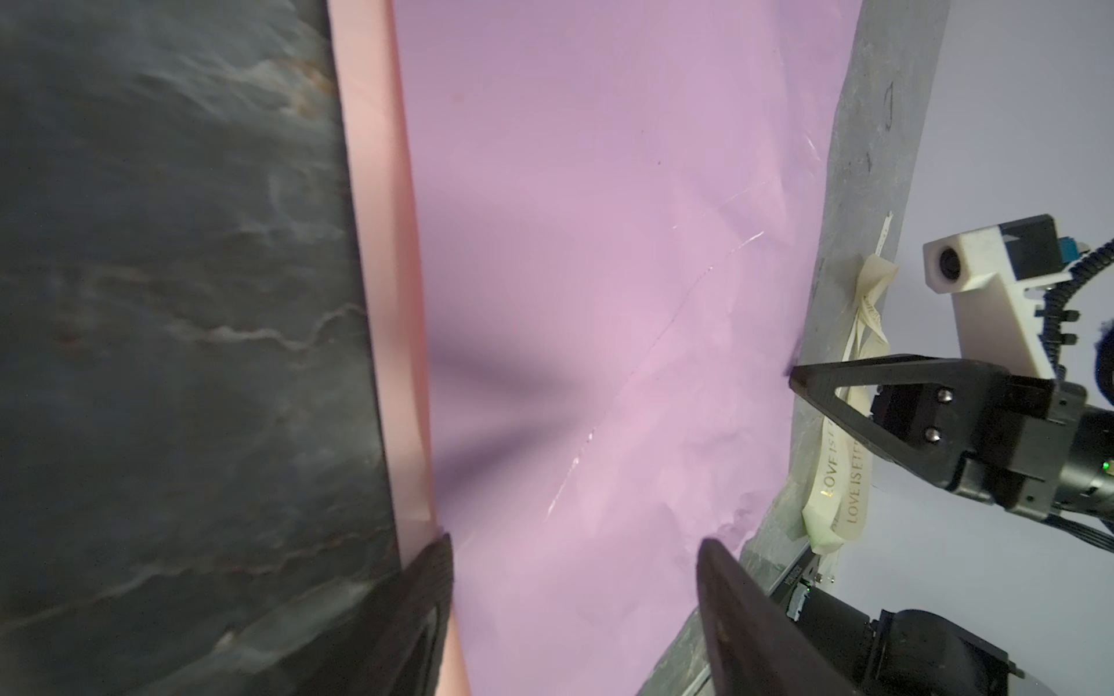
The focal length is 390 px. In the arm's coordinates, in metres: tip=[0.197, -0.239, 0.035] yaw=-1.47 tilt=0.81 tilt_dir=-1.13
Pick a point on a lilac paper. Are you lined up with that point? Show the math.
Lilac paper: pixel (621, 131)
Where the gripper would land, going straight down: (507, 526)
Error right in the image: about 0.032 m
Error up in the image: about 0.097 m
Image right, in the arm's axes = (cos(yaw), sin(yaw)) = (cos(-1.47), sin(-1.47)) = (0.101, -0.995)
Image up, in the arm's axes = (-sin(yaw), cos(yaw)) = (0.995, 0.101)
Move = error right * image right + error up * image up = 0.032 * (0.101, -0.995) + 0.097 * (0.995, 0.101) = (0.100, -0.022) m
New position = tip + move = (0.197, -0.239) + (0.100, -0.022) = (0.297, -0.261) m
Distance to move = sqrt(0.100^2 + (-0.022)^2) = 0.102 m
Lined up (within 0.02 m)? 0.102 >= 0.02, so no
